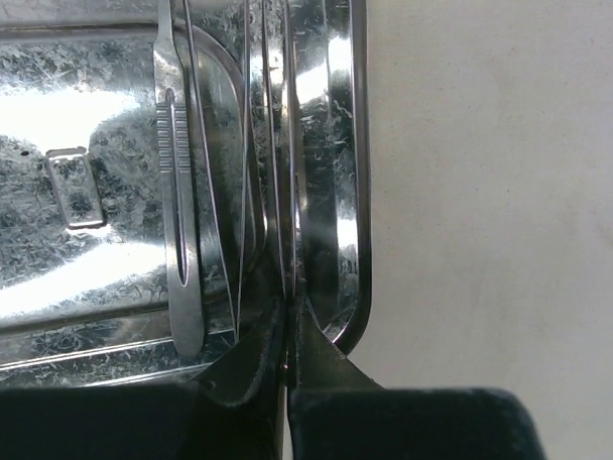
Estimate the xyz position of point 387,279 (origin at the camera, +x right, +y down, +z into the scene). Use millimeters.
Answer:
(32, 20, 155)

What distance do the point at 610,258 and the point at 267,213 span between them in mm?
158

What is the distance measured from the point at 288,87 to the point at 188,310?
8.4cm

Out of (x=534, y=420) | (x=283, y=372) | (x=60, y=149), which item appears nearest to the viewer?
(x=283, y=372)

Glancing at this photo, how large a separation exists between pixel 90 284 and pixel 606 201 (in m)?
0.207

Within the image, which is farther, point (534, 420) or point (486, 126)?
point (534, 420)

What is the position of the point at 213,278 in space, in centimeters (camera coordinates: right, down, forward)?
(-3.3, 1.8, 14.1)

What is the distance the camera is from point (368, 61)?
5.04 inches

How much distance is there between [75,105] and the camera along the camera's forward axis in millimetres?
116

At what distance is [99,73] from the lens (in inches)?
4.53

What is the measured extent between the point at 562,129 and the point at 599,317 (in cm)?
9.8

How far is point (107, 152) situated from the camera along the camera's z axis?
12.2 cm

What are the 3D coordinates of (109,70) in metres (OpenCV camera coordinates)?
(-0.057, -0.047, 0.115)

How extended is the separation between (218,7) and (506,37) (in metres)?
0.097

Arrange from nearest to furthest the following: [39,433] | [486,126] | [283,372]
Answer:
[39,433] < [283,372] < [486,126]

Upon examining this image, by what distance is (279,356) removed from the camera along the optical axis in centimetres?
8.9

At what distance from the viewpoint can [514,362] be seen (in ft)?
0.600

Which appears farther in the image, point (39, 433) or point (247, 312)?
point (247, 312)

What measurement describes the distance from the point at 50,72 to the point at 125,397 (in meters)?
0.115

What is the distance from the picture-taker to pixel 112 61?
11.5 centimetres

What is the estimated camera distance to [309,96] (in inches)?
4.97

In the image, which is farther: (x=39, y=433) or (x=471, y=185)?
(x=471, y=185)

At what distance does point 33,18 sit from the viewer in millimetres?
109
